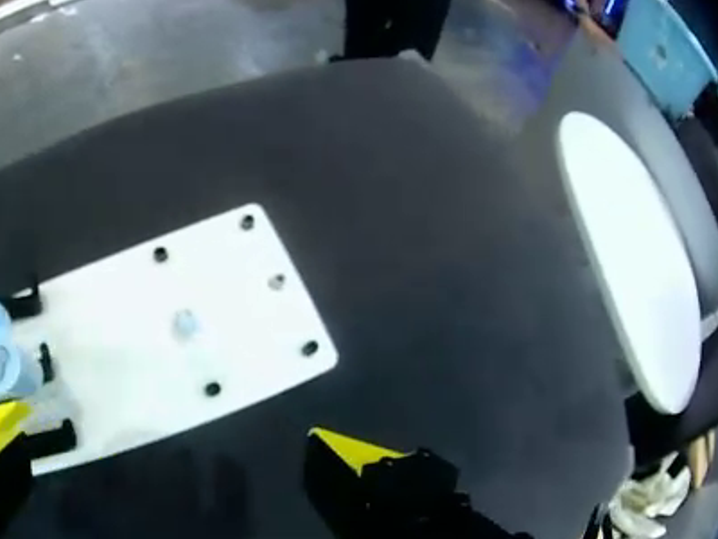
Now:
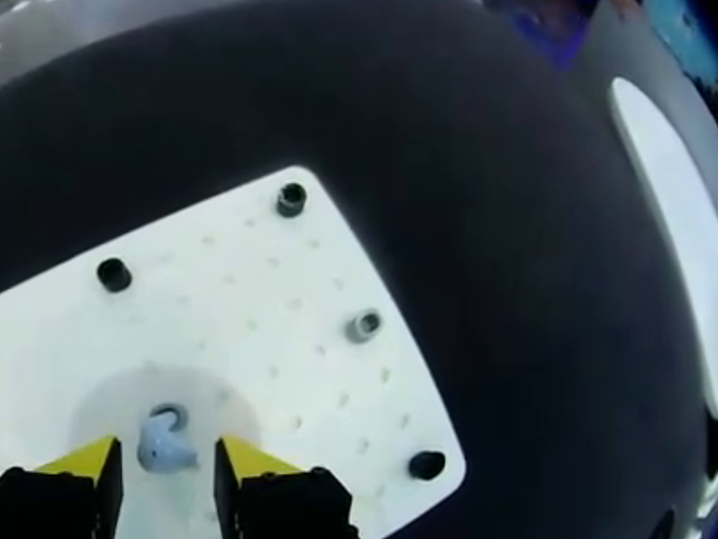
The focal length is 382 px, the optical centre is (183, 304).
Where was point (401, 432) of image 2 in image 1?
[296, 333]
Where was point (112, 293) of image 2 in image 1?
[159, 263]
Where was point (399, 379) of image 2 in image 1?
[295, 309]
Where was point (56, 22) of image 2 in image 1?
[74, 39]
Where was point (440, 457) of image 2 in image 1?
[315, 344]
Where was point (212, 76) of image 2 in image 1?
[213, 147]
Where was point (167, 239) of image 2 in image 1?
[186, 240]
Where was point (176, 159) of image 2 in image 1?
[191, 198]
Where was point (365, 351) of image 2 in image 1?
[278, 294]
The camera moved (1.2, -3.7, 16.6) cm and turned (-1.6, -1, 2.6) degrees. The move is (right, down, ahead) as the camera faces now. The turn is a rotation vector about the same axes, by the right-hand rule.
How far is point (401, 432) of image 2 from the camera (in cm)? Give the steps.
In image 1: (296, 333)
Lens distortion: too large to triangulate
Depth by eye ~ 12.0 cm
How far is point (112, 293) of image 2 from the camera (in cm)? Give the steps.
In image 1: (159, 263)
Lens distortion: small
Without the rotation = (159, 263) rotated by (1.6, 1, -2.6) degrees = (164, 253)
Parallax in x = 164 - 112 = 52 px
Pixels from centre = 164 - 183 = -19 px
Depth = (focal length * move right - pixels from centre * move ahead) / parallax = (382 * 1.2 - (-19) * 16.6) / 52 = (458.4 - (-315.4)) / 52 = 773.8 / 52 = 14.9 cm
